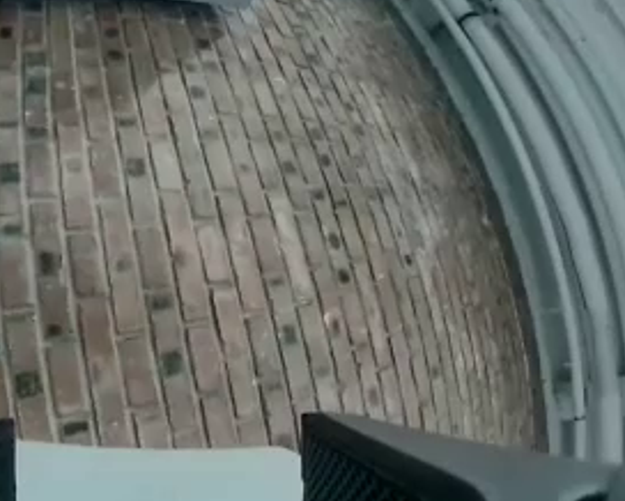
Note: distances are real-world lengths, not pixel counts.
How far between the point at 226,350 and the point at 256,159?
40.4cm

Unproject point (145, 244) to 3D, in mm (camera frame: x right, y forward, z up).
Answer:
(-274, 538, 10)

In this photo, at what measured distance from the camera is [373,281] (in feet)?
2.782

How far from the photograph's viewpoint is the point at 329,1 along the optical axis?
121.6cm

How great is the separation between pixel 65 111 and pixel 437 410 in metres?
1.081

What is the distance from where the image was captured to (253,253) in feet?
2.193

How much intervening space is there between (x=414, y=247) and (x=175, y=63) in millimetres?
752

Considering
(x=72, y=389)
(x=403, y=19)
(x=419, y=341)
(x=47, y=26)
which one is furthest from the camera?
(x=403, y=19)

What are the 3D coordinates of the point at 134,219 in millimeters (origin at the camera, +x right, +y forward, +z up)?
(-296, 537, 55)

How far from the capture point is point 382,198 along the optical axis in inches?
37.78

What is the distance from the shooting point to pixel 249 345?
1.998 feet

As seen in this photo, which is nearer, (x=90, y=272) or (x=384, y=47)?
(x=90, y=272)

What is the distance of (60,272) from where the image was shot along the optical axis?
43.6cm

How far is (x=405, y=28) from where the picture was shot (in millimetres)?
1524

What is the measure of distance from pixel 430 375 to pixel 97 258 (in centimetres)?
81.6

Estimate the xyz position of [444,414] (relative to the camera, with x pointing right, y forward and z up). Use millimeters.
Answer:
(359, 901, -406)

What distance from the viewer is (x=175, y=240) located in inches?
22.66

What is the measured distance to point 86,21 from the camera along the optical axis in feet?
1.919

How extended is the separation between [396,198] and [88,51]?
2.770ft

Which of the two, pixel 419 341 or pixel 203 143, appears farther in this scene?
pixel 419 341

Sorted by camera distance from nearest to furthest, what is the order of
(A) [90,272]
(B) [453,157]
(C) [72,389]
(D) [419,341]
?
(C) [72,389] < (A) [90,272] < (D) [419,341] < (B) [453,157]

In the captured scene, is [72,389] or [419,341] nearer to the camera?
[72,389]

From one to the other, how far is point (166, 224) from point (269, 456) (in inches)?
18.96
